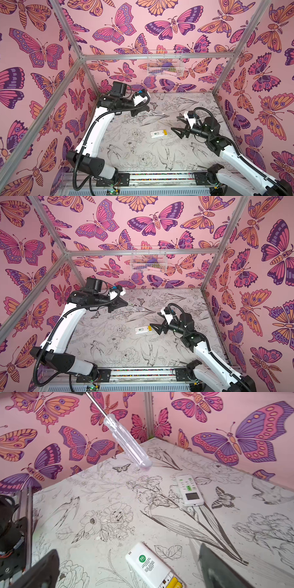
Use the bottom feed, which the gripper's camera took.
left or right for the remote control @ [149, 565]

Looks like right.

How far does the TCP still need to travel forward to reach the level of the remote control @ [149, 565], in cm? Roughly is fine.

Approximately 13 cm.

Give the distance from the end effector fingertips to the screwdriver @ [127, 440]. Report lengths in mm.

It's 108 mm.

